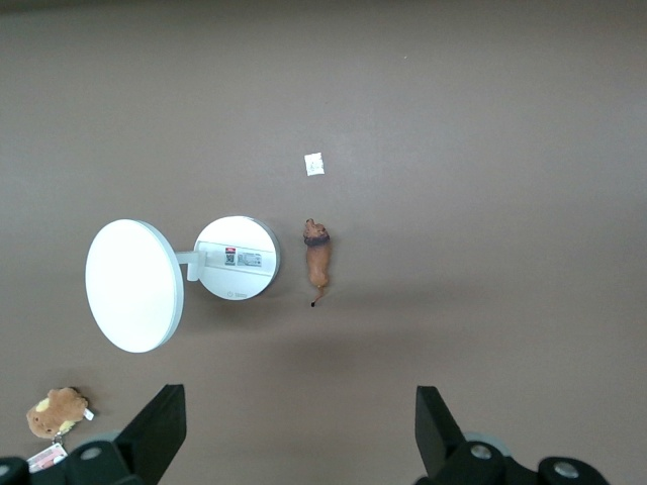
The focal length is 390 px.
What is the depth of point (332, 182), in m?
0.560
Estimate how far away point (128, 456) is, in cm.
11.2
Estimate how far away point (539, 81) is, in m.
0.534
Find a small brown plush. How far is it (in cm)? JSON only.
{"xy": [59, 411], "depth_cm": 57.7}
